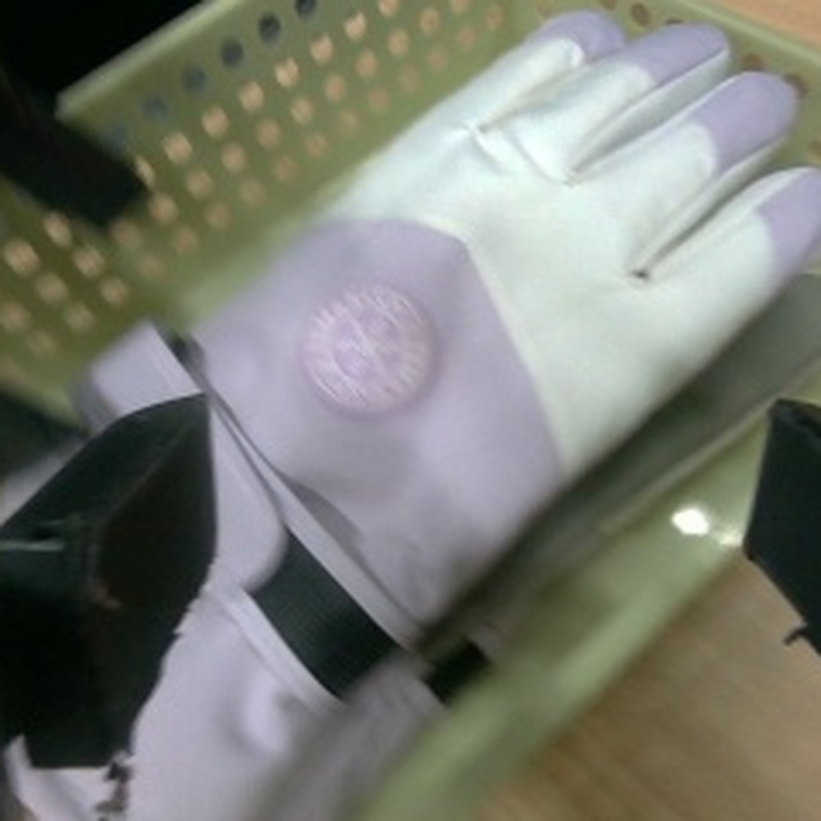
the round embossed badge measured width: 3 cm
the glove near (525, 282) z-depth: 17 cm
